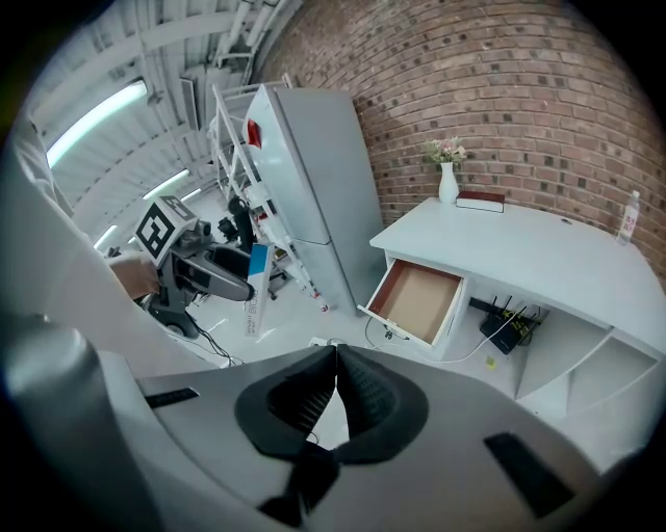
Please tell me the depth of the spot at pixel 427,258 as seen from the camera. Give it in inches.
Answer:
Along the camera's viewing axis, the spot at pixel 427,258 is 18.0 inches out.
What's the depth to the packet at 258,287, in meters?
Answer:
Looking through the camera, the packet at 258,287 is about 0.183 meters away.
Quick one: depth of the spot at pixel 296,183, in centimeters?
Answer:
From where the picture was taken, the spot at pixel 296,183 is about 76.1 centimeters away.
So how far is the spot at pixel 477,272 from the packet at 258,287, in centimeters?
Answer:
Measured point to point, the spot at pixel 477,272 and the packet at 258,287 are 51.6 centimeters apart.
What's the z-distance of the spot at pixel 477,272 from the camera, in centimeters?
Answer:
The distance between the lens and the spot at pixel 477,272 is 34.5 centimeters.
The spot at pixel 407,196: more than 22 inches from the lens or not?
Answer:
yes
